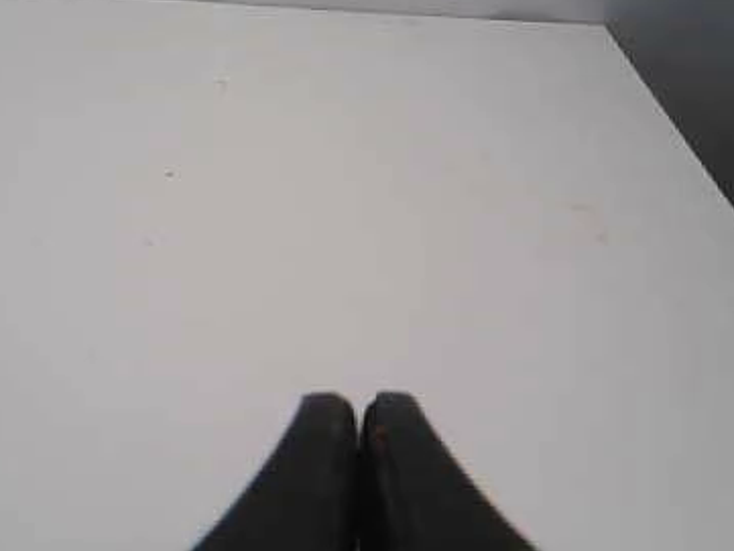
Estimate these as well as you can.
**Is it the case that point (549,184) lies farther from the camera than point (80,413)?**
Yes

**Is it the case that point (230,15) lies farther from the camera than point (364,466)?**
Yes

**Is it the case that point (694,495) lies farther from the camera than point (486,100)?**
No

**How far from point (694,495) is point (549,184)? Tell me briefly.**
The distance from point (549,184) to point (694,495) is 8.4 inches.

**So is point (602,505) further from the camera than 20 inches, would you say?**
No

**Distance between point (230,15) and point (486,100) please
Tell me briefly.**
In the real scene, point (230,15) and point (486,100) are separated by 7.5 inches, point to point.

